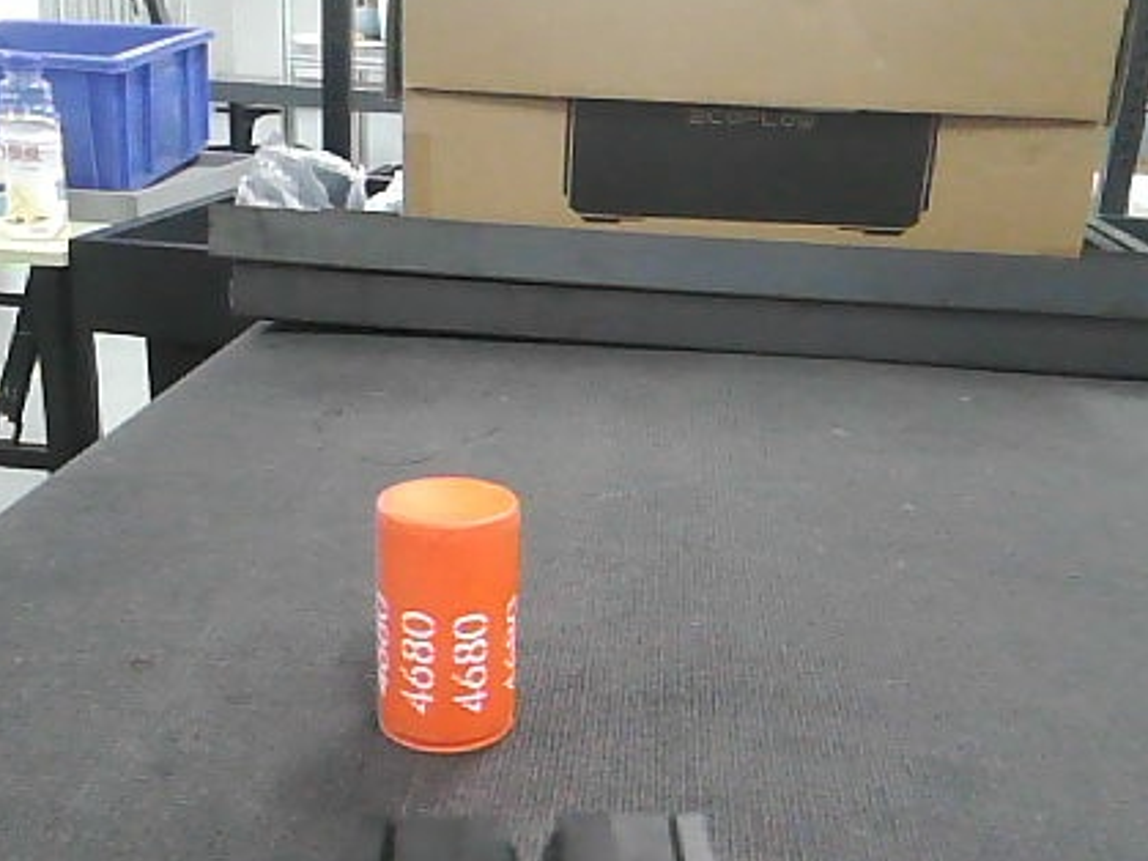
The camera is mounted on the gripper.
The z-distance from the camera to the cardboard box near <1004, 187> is 0.899 m.
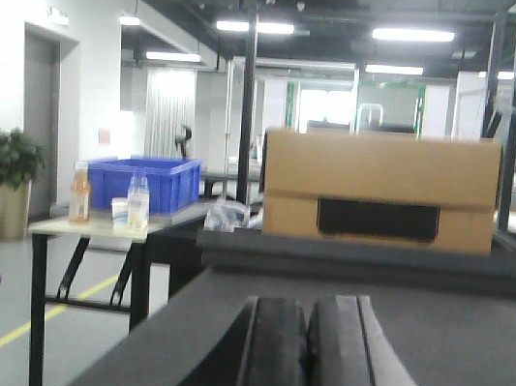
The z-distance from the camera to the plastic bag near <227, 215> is 1.482 m.
